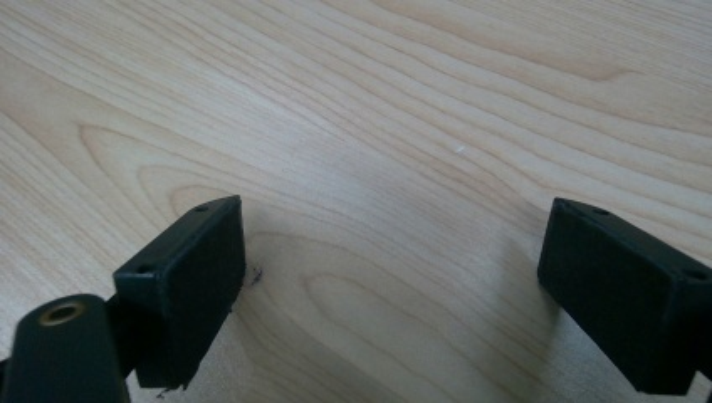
What's the camera depth reading for the spot at pixel (531, 360)? Write numbers in words. ninety millimetres
Tell me the distance between the spot at pixel (121, 244) and the spot at pixel (479, 259). Write numbers in words. one hundred two millimetres
Find the distance between the spot at pixel (138, 163) and the camera. Write numbers in words. one hundred eighteen millimetres
